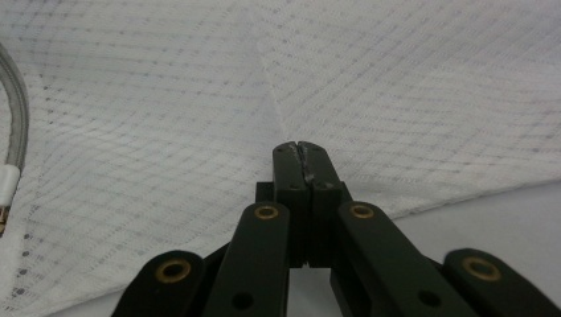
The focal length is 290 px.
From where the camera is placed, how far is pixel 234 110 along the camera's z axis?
153mm

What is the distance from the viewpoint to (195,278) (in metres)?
0.06

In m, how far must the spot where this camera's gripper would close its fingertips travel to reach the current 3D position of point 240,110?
0.06

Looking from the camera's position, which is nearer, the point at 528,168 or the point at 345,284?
the point at 345,284

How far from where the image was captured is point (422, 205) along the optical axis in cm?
10.1

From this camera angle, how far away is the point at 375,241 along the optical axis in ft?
0.20

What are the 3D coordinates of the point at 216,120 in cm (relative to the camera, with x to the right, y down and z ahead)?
(-3.4, -2.0, 15.2)

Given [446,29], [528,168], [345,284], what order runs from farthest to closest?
1. [446,29]
2. [528,168]
3. [345,284]

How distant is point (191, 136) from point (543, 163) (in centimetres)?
15.3

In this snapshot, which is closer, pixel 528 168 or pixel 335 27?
pixel 528 168

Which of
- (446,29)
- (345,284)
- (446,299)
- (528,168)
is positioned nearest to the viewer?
(446,299)

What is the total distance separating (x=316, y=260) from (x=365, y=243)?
0.02 metres

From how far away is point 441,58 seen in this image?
0.478 ft

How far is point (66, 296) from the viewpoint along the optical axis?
106 mm

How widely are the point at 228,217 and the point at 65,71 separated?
0.448 feet

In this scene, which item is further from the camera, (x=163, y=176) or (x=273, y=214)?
(x=163, y=176)

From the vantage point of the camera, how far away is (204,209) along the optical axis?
0.12 meters

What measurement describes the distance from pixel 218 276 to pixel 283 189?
0.03m

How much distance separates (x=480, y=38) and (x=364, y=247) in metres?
0.14

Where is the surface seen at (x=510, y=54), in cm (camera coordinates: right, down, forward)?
(11.1, -5.0, 13.7)

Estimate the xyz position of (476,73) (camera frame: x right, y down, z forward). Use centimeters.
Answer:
(9.6, -4.1, 13.9)

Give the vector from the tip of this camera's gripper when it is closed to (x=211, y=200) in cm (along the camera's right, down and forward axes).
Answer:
(-3.7, 1.1, 0.7)

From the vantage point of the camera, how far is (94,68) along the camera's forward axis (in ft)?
0.54

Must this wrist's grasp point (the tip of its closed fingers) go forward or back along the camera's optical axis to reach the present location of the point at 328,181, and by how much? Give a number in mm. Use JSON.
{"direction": "back", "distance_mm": 33}

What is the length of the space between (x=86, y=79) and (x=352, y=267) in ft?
0.57

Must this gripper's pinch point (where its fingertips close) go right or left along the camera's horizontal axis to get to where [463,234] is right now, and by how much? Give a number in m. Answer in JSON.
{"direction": "right", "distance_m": 0.055}

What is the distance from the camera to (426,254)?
0.297 feet
